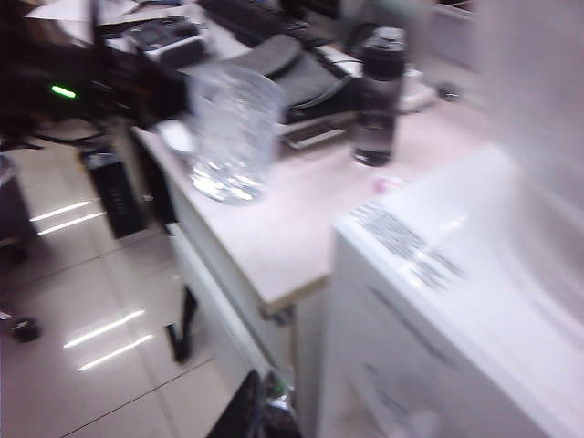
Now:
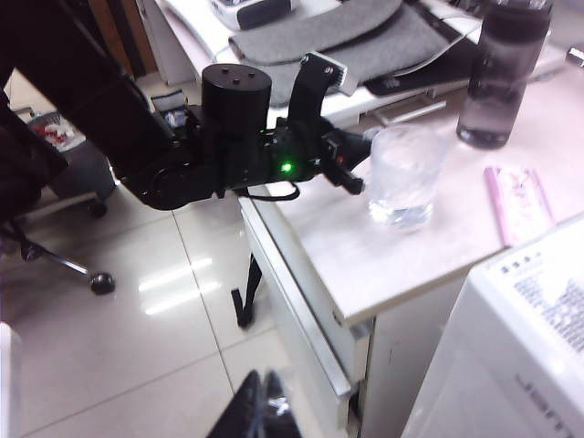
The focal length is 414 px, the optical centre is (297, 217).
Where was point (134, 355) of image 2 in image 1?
[63, 402]
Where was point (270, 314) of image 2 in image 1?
[207, 346]
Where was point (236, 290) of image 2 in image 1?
[169, 326]
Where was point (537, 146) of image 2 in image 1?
[416, 161]
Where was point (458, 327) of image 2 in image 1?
[335, 267]
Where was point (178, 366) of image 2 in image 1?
[112, 408]
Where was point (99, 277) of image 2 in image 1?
[22, 324]
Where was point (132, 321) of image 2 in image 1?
[60, 368]
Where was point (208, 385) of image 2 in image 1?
[145, 423]
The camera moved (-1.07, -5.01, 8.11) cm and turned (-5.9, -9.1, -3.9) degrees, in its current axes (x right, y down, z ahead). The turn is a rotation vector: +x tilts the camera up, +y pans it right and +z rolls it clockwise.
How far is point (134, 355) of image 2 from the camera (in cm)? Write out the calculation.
Same point in image 1: (63, 402)
Lens distortion: small
Corrected for the turn = (63, 402) rotated by (5.9, 9.1, 3.9) degrees = (141, 330)
Shift in y = 330 − 355 = -25 px
Pixels from centre = 330 − 217 = 113 px
Depth = (focal length × move down − pixels from centre × move ahead) / shift = (414 × (-5.01) − 113 × 8.11) / (-25) = (-2074.14 − 916.43) / (-25) = -2990.57 / (-25) = 119.6 cm
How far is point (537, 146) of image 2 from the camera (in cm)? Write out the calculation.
Same point in image 1: (416, 161)
Lens distortion: small
Corrected for the turn = (416, 161) rotated by (5.9, 9.1, 3.9) degrees = (500, 123)
Shift in x = 500 − 537 = -37 px
Pixels from centre = 500 − 297 = 203 px
Depth = (focal length × move right − pixels from centre × move ahead) / shift = (414 × (-1.07) − 203 × 8.11) / (-37) = (-442.98 − 1646.33) / (-37) = -2089.31 / (-37) = 56.5 cm
